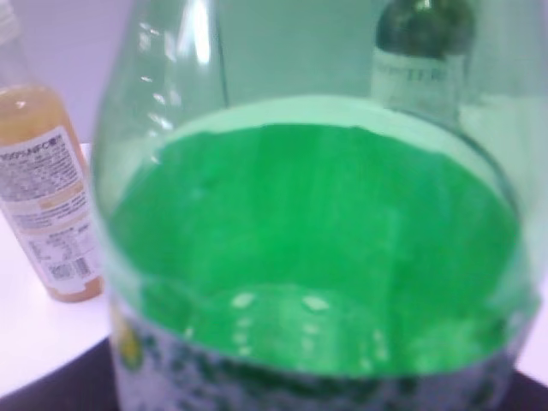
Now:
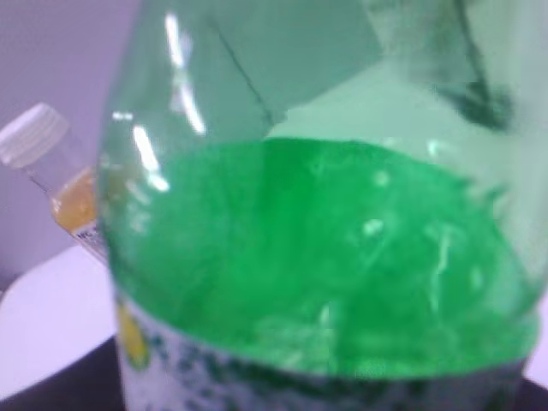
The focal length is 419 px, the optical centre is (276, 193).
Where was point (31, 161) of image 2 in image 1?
out of view
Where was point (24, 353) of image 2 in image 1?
out of view
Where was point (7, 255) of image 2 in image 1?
out of view
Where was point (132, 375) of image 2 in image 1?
on the gripper
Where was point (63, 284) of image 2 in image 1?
out of view
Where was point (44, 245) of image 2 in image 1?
out of view
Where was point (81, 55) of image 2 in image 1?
out of view
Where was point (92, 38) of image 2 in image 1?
out of view
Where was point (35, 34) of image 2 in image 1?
out of view
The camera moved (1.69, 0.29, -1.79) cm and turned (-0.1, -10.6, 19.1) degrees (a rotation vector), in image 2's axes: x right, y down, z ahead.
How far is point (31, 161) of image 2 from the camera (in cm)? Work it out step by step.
Same point in image 1: out of view, so can't triangulate
Depth ≈ 23.4 cm
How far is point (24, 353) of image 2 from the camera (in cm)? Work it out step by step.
Same point in image 1: out of view, so can't triangulate
Depth ≈ 34.1 cm
